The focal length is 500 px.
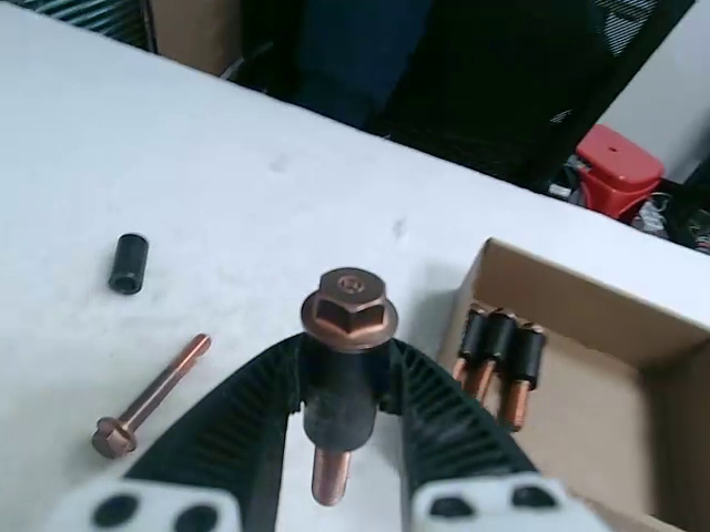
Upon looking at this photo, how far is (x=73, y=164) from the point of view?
13.89 inches

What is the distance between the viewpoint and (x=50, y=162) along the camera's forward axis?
0.349 meters

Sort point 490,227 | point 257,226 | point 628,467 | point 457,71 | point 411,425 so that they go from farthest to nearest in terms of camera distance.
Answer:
1. point 457,71
2. point 490,227
3. point 257,226
4. point 628,467
5. point 411,425

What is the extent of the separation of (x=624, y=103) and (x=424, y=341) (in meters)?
2.024

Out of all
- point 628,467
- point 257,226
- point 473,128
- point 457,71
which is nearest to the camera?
point 628,467

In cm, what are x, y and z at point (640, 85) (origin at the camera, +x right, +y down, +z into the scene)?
(104.2, -68.4, 190.1)

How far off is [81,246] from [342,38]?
308 millimetres

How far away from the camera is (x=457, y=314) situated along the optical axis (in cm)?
29.6

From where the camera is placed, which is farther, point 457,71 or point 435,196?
point 457,71

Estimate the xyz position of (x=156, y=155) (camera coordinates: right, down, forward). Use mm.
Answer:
(-159, -84, 383)

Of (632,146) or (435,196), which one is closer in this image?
(435,196)

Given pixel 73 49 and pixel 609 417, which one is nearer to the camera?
pixel 609 417

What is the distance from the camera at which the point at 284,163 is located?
1.368 feet

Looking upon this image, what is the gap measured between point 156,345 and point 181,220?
0.338ft

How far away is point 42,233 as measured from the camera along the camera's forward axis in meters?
0.303

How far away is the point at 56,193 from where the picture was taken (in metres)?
0.329

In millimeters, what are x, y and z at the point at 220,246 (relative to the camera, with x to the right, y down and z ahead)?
(-95, -13, 329)

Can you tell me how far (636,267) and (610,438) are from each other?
0.195 m

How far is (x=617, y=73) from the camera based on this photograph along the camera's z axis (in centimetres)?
59.9

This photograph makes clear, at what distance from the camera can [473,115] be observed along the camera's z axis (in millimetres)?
668

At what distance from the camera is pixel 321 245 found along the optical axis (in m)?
0.353

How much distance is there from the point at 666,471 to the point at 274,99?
43.8cm

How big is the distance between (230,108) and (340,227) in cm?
17.8
